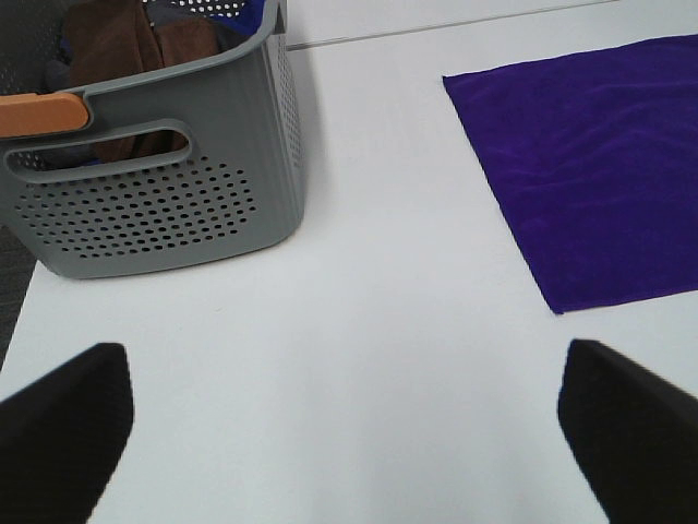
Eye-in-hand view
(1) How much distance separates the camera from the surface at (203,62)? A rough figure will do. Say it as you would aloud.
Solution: Three hundred twenty-nine millimetres
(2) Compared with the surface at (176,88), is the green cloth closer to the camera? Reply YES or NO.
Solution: No green cloth in view
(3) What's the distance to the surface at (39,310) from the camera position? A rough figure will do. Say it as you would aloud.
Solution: Four hundred sixty-eight millimetres
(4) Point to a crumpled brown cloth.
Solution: (131,44)
